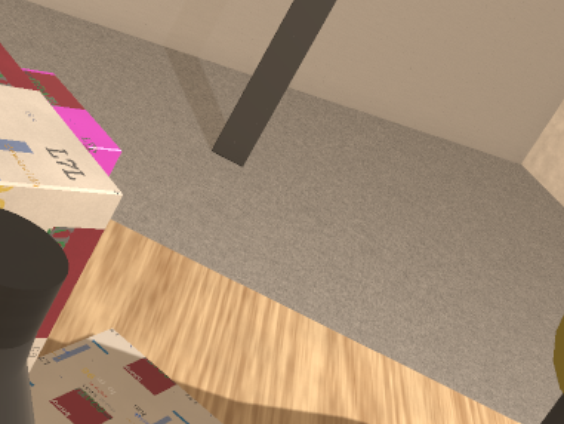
the spot at pixel column 237, row 375 z distance from camera = 84.6 centimeters
depth offset the spot at pixel column 341, row 420 relative to the spot at pixel column 76, row 421 = 17.0 centimeters
distance from camera to the spot at pixel column 147, row 396 = 75.2 centimeters
depth of the spot at pixel column 182, row 396 = 77.1 centimeters
est. distance the spot at pixel column 182, row 396 to the spot at pixel column 237, row 375 = 8.3 centimeters
